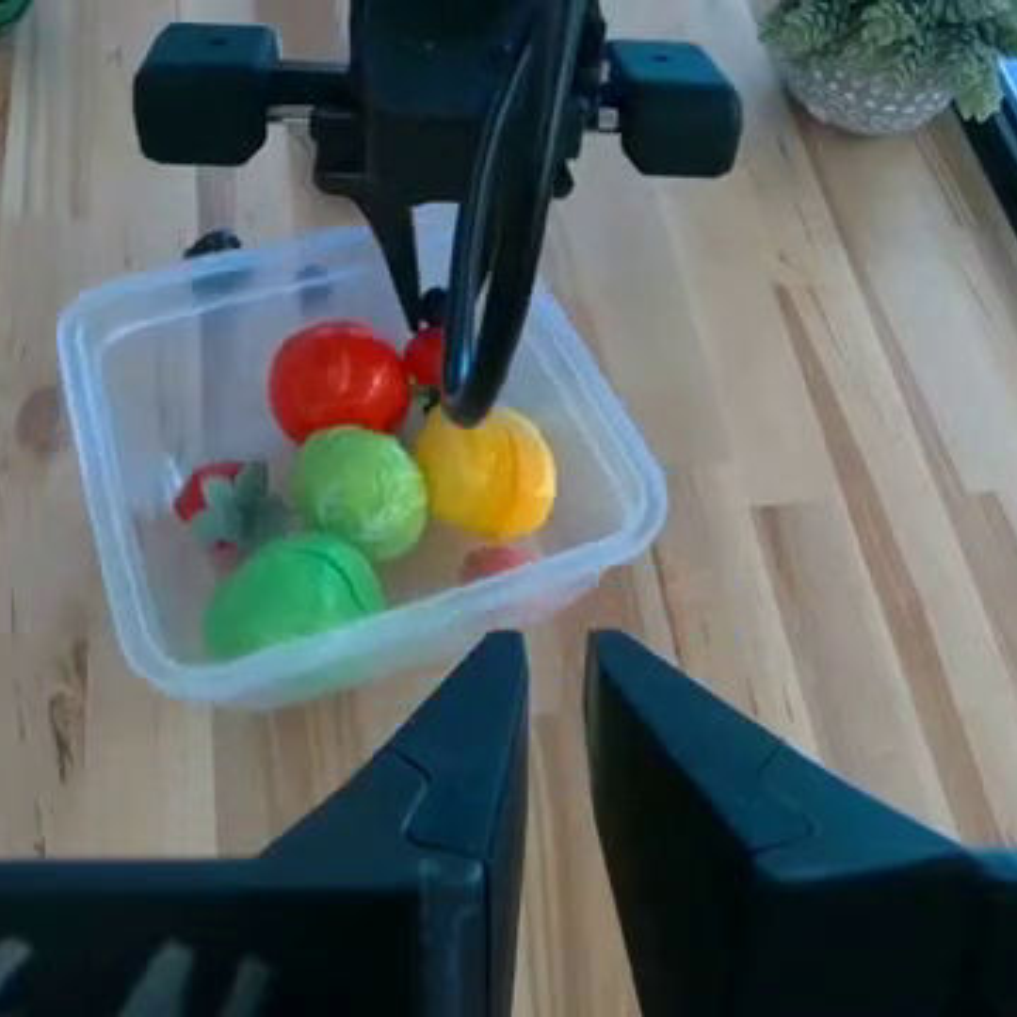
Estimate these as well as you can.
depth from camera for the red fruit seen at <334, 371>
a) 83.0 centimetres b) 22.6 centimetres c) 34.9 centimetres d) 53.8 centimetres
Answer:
c)
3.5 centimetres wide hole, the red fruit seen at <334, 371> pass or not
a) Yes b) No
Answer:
b)
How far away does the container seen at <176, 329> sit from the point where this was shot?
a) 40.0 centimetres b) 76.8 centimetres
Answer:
a)
